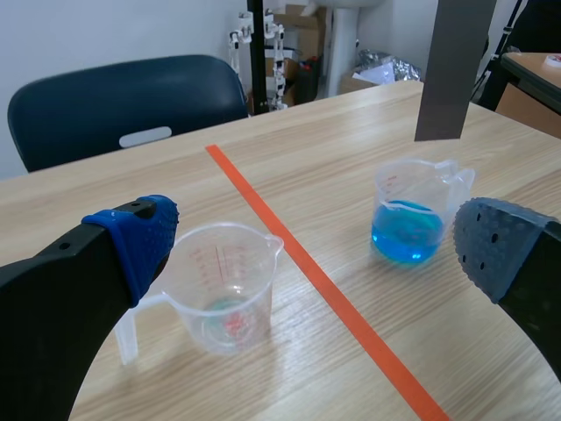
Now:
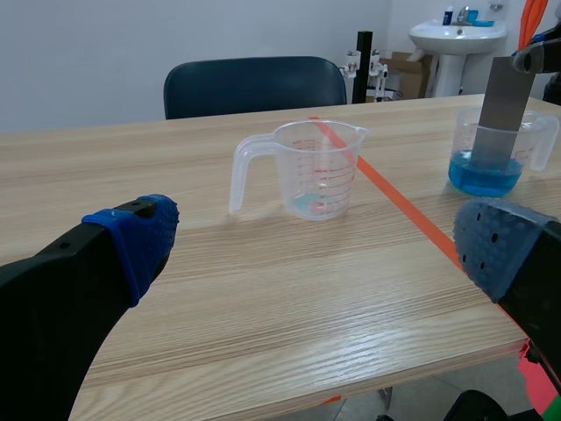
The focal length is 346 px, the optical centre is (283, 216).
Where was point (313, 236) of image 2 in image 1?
[235, 380]
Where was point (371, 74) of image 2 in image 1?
[267, 36]
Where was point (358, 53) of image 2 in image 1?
[250, 14]
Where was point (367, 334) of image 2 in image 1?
out of view
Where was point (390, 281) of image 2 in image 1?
out of view
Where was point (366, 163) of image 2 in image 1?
[281, 224]
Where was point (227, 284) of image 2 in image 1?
out of view
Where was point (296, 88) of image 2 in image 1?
[186, 97]
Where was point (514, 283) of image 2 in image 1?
on the gripper
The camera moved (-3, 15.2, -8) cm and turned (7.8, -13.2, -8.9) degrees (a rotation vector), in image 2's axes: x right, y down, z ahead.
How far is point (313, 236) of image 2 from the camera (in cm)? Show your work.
Same point in image 1: (235, 380)
Lens distortion: small
Corrected for the turn = (235, 380) rotated by (-7.8, 13.2, 8.9) degrees = (284, 435)
Disparity in y = 435 - 236 = 199 px
Pixels from centre = 435 - 216 = 219 px
Depth = (focal length × move down - pixels from centre × move ahead) / disparity = (346 × 15.2 - 219 × (-8)) / 199 = (5259.2 - (-1752)) / 199 = 7011.2 / 199 = 35.2 cm
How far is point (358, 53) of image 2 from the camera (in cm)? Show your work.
Same point in image 1: (250, 14)
Lens distortion: small
Corrected for the turn = (250, 14) rotated by (-7.8, 13.2, 8.9) degrees = (356, 74)
Disparity in y = 74 - 53 = 21 px
Pixels from centre = 74 - 216 = -142 px
Depth = (focal length × move down - pixels from centre × move ahead) / disparity = (346 × 15.2 - (-142) × (-8)) / 21 = (5259.2 - 1136) / 21 = 4123.2 / 21 = 196.3 cm
